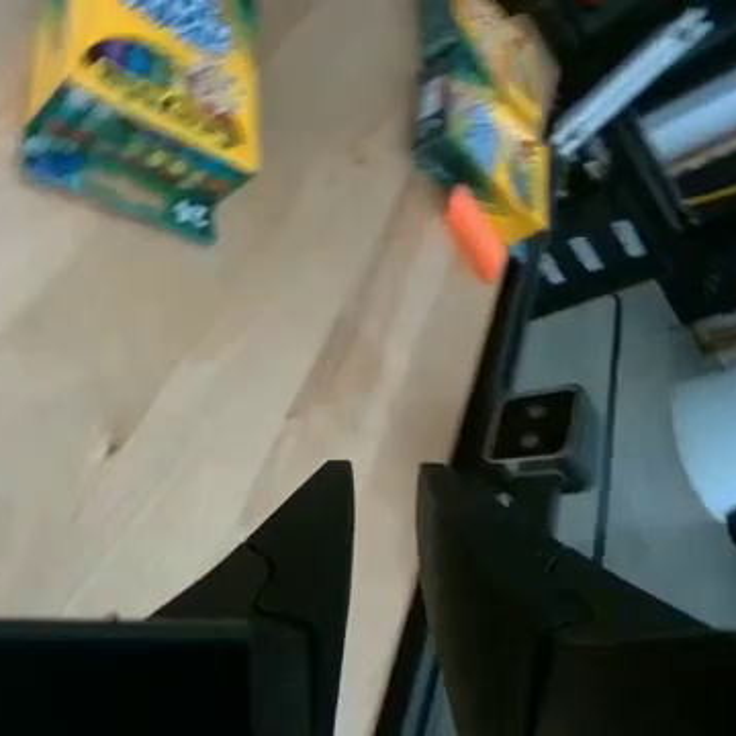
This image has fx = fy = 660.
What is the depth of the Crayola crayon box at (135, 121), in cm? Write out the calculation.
True span ≈ 7.6 cm
Edge pixels: (29, 121), (256, 121)
Apparent span = 256 - 29 = 227 px
Depth = focal length * true span / apparent span = 660 * 7.6 / 227 = 22.1 cm
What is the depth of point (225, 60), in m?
0.235
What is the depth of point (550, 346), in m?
2.452
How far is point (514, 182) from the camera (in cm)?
39.6
